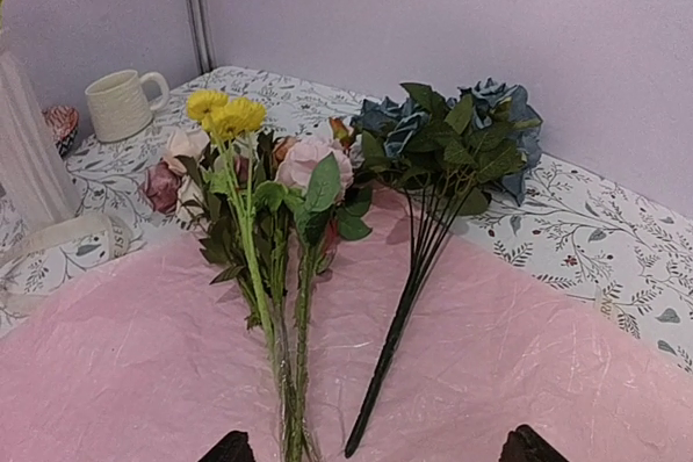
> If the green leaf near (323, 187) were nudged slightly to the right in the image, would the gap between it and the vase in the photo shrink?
no
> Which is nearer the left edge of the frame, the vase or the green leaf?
the vase
